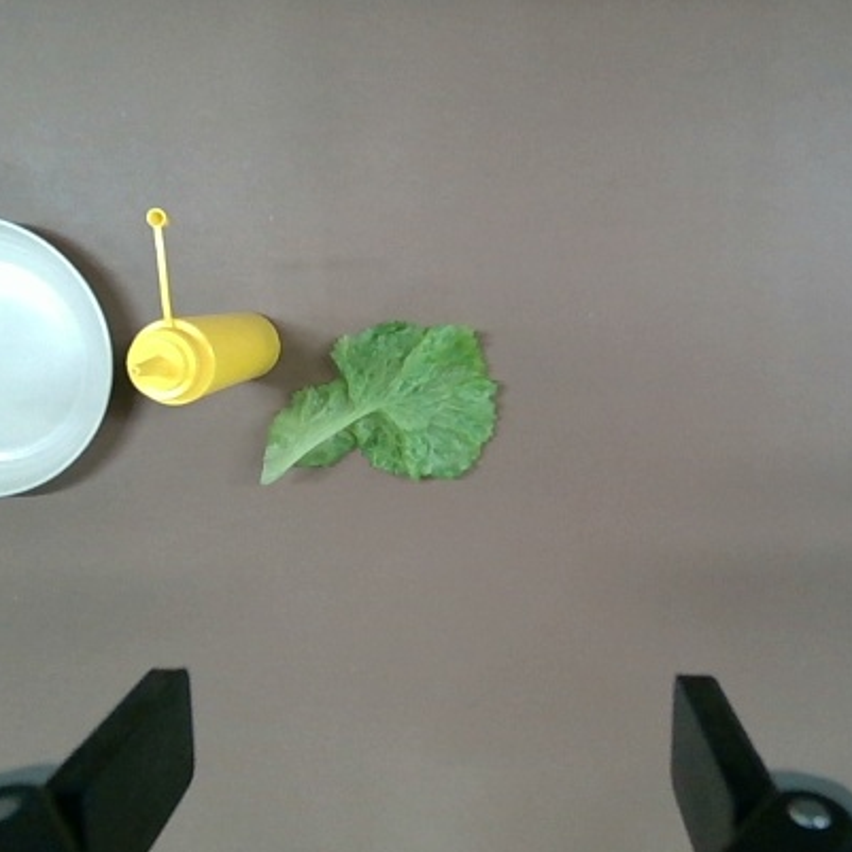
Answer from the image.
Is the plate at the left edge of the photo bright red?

No, it is white.

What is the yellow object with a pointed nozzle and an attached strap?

A squeeze bottle.

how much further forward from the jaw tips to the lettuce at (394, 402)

About 40.9 centimetres along the axis.

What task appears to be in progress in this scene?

A gripper handling food-related items.

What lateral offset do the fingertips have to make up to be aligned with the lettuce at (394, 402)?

5.4 centimetres to the left to line up with the lettuce at (394, 402).

